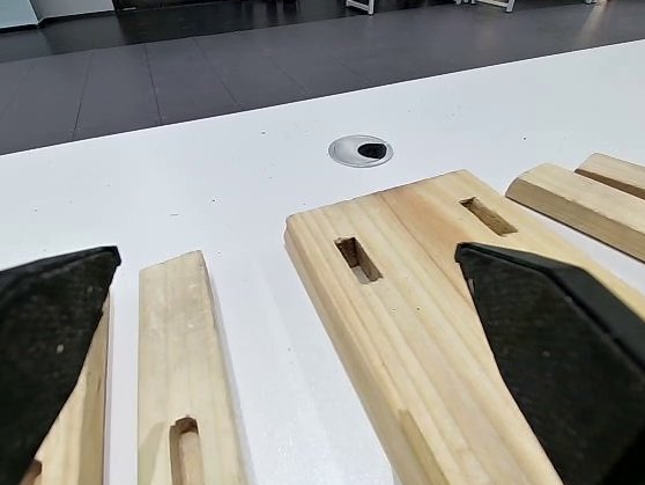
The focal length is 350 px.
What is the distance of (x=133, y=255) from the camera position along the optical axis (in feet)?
0.825

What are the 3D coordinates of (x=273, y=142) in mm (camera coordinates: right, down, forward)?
(-54, -110, 385)

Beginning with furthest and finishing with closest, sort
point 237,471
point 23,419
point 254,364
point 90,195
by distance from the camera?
point 90,195, point 254,364, point 237,471, point 23,419

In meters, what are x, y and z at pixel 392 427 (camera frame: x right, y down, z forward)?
(0.029, 0.076, 0.143)

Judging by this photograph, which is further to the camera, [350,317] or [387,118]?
[387,118]

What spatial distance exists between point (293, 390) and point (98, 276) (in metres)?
0.114

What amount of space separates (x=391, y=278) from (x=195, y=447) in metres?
0.123

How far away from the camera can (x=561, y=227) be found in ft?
0.878

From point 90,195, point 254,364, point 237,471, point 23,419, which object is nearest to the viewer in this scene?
point 23,419

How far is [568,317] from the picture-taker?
0.061 m

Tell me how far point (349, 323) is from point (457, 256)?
0.085m

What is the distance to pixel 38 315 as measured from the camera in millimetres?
66

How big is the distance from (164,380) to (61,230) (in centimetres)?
19.6

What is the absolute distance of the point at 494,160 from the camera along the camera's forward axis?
35.0cm

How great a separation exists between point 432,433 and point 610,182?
267 mm

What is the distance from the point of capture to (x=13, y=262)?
24.9cm

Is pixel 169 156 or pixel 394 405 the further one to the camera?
pixel 169 156

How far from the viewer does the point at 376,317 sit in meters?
0.175

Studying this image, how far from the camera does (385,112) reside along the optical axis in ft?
1.443

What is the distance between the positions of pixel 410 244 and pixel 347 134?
221 mm

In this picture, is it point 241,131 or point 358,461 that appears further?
point 241,131

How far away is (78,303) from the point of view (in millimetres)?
78

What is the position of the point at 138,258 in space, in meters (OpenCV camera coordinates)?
(-0.132, 0.012, 0.248)
